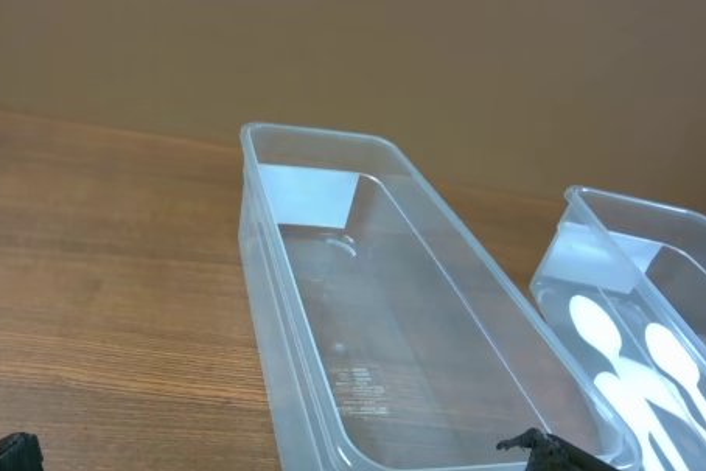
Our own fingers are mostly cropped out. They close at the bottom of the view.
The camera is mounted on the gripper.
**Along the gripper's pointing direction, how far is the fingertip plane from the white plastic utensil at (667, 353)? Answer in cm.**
24.8 cm.

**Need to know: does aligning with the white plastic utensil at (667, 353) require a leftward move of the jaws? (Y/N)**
N.

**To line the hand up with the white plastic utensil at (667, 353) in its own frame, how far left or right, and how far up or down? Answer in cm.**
Right by 29.2 cm, down by 14.7 cm.

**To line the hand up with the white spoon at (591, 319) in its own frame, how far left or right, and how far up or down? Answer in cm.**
Right by 25.9 cm, down by 14.5 cm.

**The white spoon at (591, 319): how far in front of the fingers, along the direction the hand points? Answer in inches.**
11.7 in.

